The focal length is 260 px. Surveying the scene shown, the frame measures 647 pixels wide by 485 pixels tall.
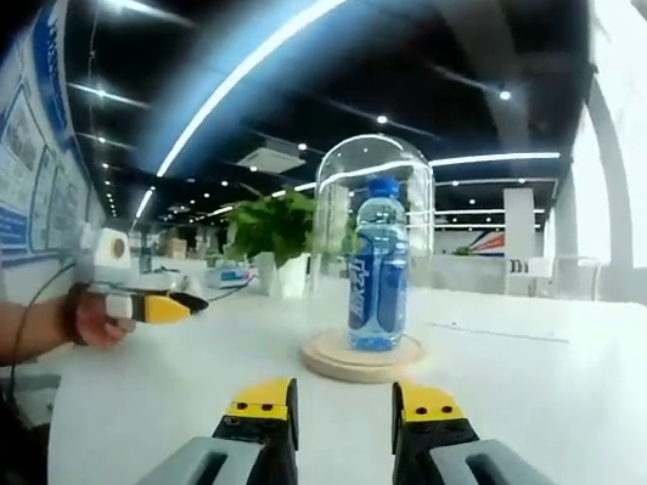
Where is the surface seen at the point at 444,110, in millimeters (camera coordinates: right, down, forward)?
(1496, -1732, 2703)

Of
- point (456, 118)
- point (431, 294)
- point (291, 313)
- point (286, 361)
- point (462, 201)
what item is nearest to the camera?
point (286, 361)

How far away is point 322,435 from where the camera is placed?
0.468 ft

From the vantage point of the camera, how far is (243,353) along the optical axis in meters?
0.295

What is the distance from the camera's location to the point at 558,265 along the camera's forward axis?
1305 millimetres

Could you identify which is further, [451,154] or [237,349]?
[451,154]

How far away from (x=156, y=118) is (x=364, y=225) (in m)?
4.135

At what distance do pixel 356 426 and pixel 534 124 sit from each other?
3955mm

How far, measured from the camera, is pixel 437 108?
2.709 meters

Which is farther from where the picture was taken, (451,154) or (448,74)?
(451,154)

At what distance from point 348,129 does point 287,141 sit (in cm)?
102.4

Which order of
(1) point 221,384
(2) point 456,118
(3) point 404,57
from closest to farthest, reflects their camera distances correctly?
(1) point 221,384
(3) point 404,57
(2) point 456,118

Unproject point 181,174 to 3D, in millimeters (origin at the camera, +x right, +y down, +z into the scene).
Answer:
(-3082, -1498, 4816)

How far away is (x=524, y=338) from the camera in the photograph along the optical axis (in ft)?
1.035

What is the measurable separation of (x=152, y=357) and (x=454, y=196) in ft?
17.893

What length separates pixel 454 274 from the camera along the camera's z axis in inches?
43.61

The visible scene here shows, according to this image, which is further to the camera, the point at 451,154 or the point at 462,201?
the point at 462,201

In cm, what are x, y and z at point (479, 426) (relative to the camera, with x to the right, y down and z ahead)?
(11.6, 13.9, 13.0)

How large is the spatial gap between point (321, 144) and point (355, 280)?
13.033 feet

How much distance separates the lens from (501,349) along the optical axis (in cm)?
28.4

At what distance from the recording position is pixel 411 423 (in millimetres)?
64

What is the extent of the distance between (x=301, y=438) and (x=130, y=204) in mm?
6518

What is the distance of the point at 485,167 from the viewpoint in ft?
12.238
